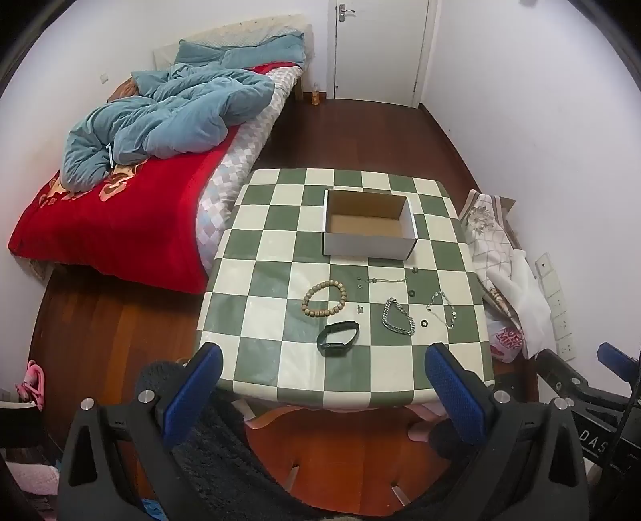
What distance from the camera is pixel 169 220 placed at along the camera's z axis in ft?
1.720

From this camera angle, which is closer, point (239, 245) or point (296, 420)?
point (239, 245)

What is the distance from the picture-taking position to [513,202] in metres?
0.814

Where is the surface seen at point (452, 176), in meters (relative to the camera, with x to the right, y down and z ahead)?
(0.866, -0.633, 1.382)

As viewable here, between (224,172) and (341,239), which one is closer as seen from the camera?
(341,239)

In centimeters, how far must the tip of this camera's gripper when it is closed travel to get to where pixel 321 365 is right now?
28.1

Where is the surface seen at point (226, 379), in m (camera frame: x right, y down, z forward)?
(-0.162, 0.182, 0.365)

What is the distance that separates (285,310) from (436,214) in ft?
1.434

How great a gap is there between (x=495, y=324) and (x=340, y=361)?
69.5 cm

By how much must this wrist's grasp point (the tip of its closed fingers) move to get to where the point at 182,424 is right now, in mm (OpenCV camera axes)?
(-49, 18, -67)

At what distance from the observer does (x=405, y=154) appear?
1.478m

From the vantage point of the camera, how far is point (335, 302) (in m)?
0.444

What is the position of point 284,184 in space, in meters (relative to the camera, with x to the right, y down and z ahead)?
(-0.100, -0.231, 0.612)

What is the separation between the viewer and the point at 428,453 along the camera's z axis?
622 mm

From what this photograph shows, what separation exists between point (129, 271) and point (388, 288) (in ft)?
2.724

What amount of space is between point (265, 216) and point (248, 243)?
85mm

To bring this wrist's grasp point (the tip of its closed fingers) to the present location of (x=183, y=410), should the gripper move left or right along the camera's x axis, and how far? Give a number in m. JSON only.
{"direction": "left", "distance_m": 0.049}

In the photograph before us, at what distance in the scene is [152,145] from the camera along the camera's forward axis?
58.9 cm

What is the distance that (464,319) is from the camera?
42.5 centimetres

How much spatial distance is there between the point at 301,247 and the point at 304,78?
7.287 feet

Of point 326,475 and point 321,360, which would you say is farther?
point 326,475

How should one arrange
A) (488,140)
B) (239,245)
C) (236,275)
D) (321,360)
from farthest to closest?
1. (488,140)
2. (239,245)
3. (236,275)
4. (321,360)

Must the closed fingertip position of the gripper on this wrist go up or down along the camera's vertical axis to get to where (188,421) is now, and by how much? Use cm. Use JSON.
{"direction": "down", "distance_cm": 2.0}

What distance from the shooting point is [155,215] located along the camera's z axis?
1.696 ft

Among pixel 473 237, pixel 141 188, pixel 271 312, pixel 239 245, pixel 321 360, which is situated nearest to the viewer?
pixel 321 360

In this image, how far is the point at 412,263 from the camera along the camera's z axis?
491 millimetres

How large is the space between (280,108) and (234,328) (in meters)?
1.091
